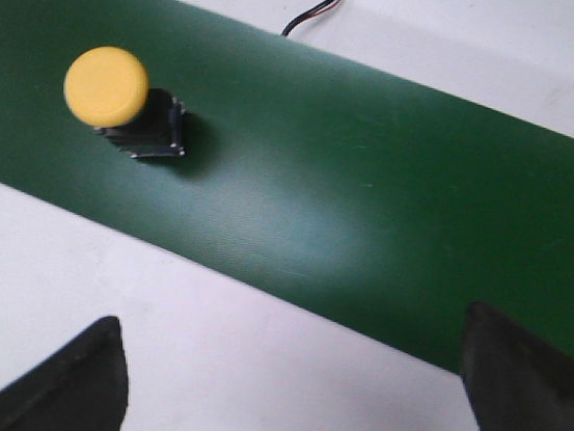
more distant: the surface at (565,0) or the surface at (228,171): the surface at (565,0)
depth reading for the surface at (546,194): 28.5cm
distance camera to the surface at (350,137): 29.6cm
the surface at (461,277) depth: 28.2cm
